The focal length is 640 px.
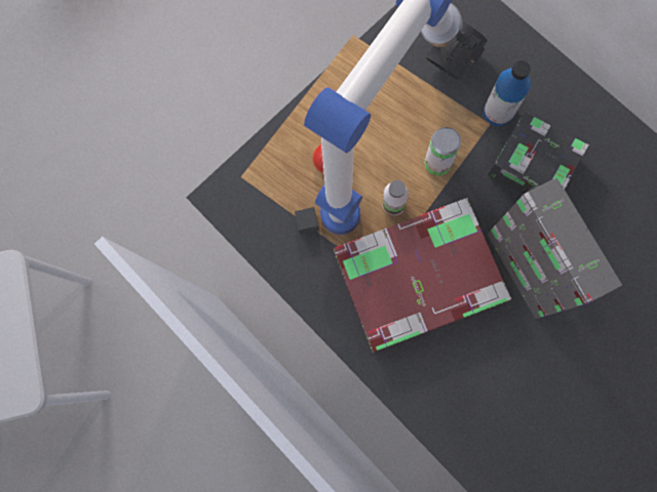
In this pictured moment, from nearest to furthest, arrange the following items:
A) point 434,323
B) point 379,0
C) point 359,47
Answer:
point 434,323 → point 359,47 → point 379,0

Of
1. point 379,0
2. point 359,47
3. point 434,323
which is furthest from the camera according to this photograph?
point 379,0

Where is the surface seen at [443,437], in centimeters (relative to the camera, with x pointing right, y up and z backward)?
(21.3, -35.3, -118.4)

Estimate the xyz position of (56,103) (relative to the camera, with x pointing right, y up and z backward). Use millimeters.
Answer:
(-967, 510, -2285)

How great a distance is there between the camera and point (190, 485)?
2010 millimetres

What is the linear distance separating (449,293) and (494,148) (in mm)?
323

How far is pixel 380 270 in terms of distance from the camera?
119.5 cm

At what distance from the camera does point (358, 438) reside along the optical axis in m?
2.012

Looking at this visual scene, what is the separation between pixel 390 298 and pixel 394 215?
17.9cm

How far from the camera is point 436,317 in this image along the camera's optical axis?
1.173m

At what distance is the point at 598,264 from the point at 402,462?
1.244 m

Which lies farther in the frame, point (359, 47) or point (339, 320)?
point (359, 47)

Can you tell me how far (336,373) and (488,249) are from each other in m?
0.989

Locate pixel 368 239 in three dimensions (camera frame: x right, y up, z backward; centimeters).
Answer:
(7.4, 1.3, -120.7)

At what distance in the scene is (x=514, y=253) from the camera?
1146 mm

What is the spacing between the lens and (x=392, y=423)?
6.613ft

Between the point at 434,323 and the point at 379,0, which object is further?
the point at 379,0

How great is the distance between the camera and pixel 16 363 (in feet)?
5.406

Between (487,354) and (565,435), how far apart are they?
199 mm

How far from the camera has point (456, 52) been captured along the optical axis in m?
1.226

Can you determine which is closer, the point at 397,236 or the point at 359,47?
the point at 397,236

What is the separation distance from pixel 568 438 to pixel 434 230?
45.1cm

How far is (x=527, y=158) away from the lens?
1210 mm
